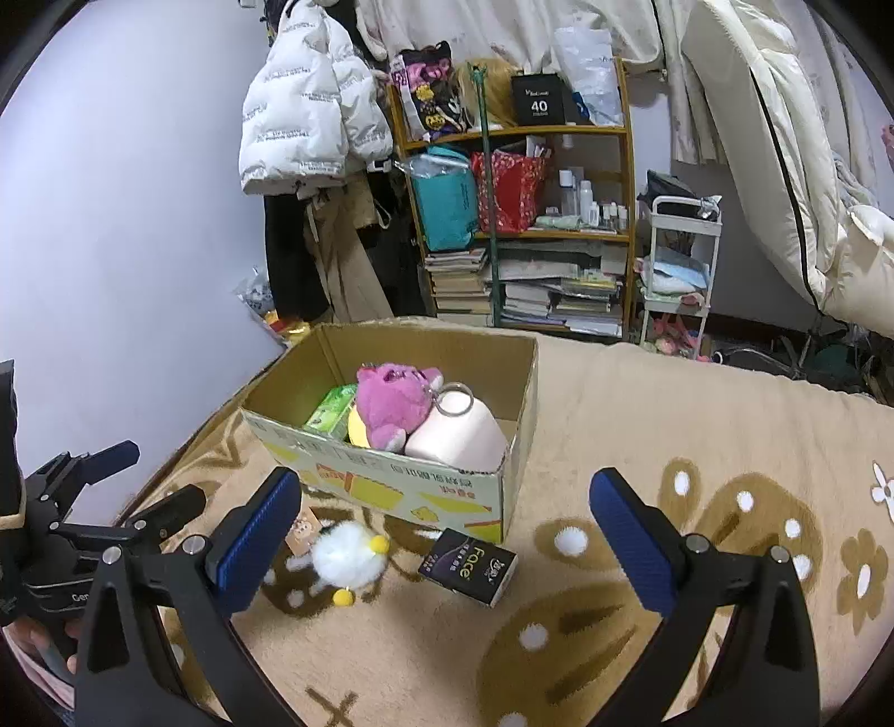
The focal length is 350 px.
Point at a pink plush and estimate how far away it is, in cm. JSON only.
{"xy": [396, 403], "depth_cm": 21.0}
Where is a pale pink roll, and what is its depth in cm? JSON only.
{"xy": [459, 439], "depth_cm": 21.1}
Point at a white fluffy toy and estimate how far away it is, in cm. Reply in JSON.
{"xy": [350, 553], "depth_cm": 24.0}
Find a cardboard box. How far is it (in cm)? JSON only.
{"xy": [403, 492], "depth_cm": 24.8}
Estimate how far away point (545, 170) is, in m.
0.90
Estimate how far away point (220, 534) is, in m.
0.07
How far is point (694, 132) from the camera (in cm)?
65.7
